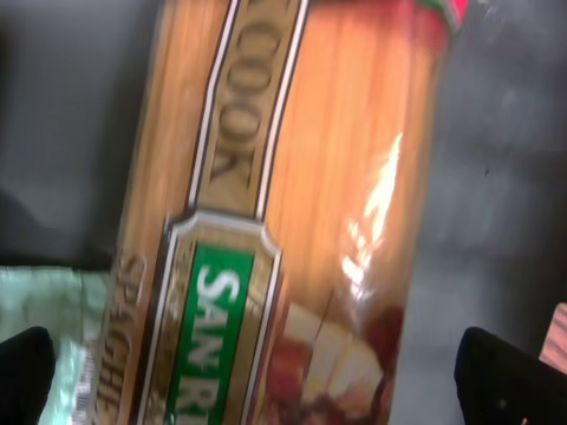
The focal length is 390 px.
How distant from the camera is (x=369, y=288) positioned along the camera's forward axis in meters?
0.08

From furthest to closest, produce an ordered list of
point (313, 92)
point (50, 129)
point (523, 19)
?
point (523, 19)
point (50, 129)
point (313, 92)

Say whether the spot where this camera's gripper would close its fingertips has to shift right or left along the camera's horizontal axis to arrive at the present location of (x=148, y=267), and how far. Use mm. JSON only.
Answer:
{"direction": "left", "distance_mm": 20}

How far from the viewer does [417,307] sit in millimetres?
135

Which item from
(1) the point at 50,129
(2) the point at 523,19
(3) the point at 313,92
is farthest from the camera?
(2) the point at 523,19

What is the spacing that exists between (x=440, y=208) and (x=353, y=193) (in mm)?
62

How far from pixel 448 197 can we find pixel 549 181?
0.03 m

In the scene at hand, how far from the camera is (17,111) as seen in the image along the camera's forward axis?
9.9 centimetres

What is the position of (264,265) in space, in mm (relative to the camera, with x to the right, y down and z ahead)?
(-4, 11, 84)

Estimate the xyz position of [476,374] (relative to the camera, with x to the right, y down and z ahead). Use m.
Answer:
(0.039, 0.033, 0.082)

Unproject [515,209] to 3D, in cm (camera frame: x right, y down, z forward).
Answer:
(7.9, -0.1, 13.8)

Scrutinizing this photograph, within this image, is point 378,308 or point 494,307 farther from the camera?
point 494,307

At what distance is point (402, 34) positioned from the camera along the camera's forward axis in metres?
0.08

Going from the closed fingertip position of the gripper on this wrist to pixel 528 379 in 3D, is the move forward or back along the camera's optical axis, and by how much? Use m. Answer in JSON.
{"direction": "back", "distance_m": 0.022}

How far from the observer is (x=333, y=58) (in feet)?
0.27

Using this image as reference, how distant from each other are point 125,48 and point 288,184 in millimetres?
65

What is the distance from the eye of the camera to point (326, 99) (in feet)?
0.27

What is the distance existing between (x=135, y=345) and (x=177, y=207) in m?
0.03

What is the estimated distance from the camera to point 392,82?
8.3 cm

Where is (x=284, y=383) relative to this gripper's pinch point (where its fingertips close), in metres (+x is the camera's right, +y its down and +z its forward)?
(0.010, 0.003, -0.011)

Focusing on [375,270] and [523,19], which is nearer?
[375,270]

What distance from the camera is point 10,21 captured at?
0.317ft

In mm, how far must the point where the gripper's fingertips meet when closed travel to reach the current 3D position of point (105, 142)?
69

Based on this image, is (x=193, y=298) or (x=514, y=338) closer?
(x=193, y=298)

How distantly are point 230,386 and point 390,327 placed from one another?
3.7 centimetres

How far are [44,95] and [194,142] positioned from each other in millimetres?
53

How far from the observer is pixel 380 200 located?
0.275 ft
